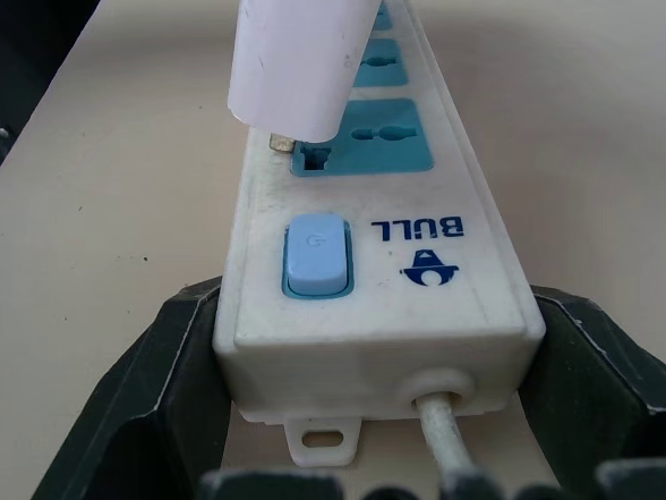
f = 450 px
1. How far into the scene is the blue switch at <317, 255>, counting from the camera (centimeters)?
roughly 7.8 centimeters
2. Give me the depth of the surface at <406, 82>. Measure in centimeters.
roughly 12.2 centimeters
3. Estimate depth: the surface at <410, 111>. Measure in centimeters.
roughly 11.1 centimeters
4. Distance of the surface at <265, 348> from camera < 20 centimeters? (Y/N)
Y
5. Is the surface at <427, 84> more than 7.4 centimeters from where the picture was taken? (Y/N)
Y
6. Depth to the surface at <546, 468>, please. Measure in centimeters.
roughly 9.2 centimeters
7. At what distance from the camera does the surface at <444, 312> appear (centimeters)?
roughly 7.3 centimeters
